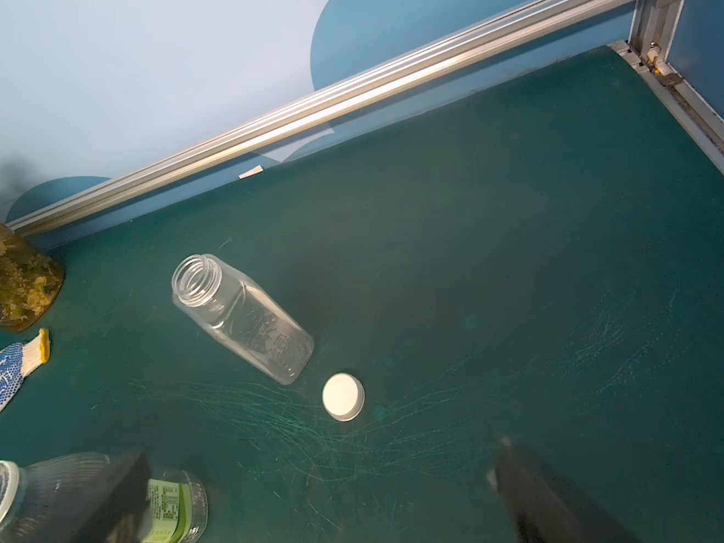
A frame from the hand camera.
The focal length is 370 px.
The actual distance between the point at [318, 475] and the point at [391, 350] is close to 0.130 m.
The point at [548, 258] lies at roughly 0.382 m from the camera.
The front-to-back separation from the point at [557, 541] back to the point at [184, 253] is 0.489 m.
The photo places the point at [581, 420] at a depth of 0.309 m.
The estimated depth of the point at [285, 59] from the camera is 0.480 m.
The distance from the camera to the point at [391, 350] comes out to 0.383 m.
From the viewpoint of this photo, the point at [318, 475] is 0.343 m away.
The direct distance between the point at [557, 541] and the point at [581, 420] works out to 0.261 m.
